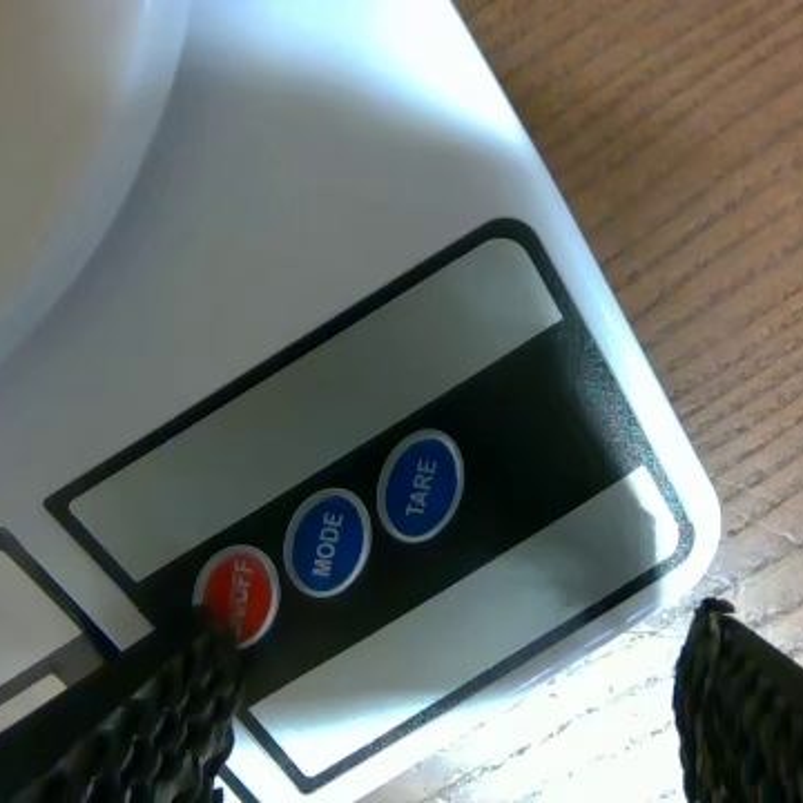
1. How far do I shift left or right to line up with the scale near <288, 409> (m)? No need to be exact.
0.02 m to the left
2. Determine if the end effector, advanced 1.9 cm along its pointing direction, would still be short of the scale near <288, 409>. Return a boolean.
false
